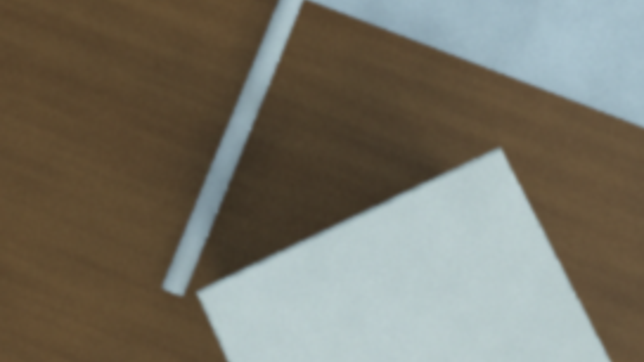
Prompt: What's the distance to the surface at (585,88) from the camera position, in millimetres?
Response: approximately 295 mm

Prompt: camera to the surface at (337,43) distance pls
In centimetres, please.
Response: approximately 29 cm

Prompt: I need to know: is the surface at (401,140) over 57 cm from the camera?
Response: no

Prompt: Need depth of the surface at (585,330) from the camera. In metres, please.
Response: approximately 0.22 m

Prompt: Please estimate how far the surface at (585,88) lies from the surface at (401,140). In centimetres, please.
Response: approximately 6 cm

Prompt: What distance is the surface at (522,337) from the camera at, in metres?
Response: approximately 0.22 m

